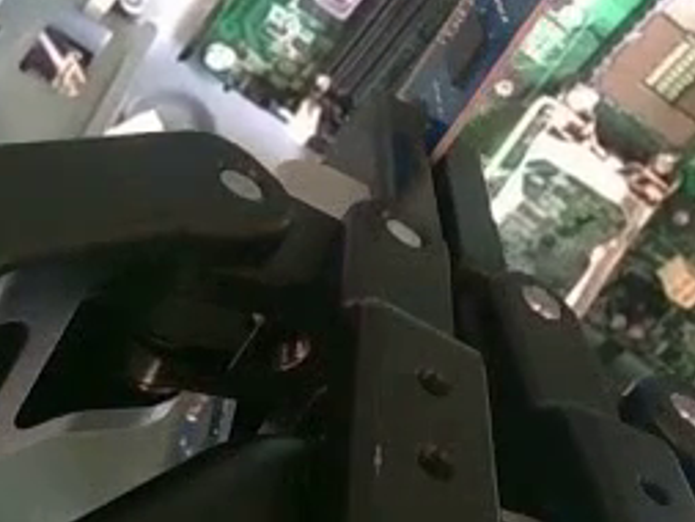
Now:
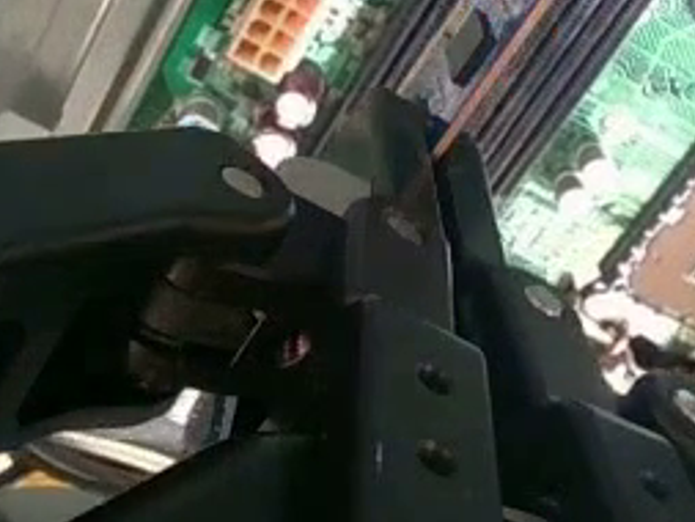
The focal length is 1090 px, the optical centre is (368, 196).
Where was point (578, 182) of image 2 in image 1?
[573, 4]
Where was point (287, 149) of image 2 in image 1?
out of view
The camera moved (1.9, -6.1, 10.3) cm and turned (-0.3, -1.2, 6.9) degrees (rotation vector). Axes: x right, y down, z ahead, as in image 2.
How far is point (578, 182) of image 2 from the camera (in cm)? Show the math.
Match in image 1: (573, 4)
Lens distortion: small
Corrected for the turn = (573, 4) rotated by (0.3, 1.2, -6.9) degrees = (572, -27)
Parallax in y = -27 - 182 = -209 px
Pixels from centre = -27 - 196 = -223 px
Depth = (focal length × move down - pixels from centre × move ahead) / parallax = (1090 × (-6.1) - (-223) × 10.3) / (-209) = (-6649 - (-2296.9)) / (-209) = -4352.1 / (-209) = 20.8 cm
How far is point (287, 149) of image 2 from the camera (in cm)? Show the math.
Match in image 1: out of view, so can't triangulate
Estimated depth ≈ 19.0 cm
